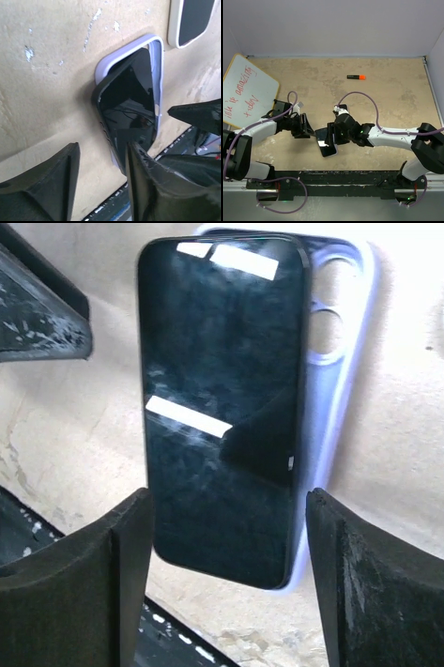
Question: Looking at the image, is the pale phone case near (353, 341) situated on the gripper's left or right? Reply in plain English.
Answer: right

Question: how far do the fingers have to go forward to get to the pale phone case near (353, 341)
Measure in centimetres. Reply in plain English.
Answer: That'd be 4.6 cm.

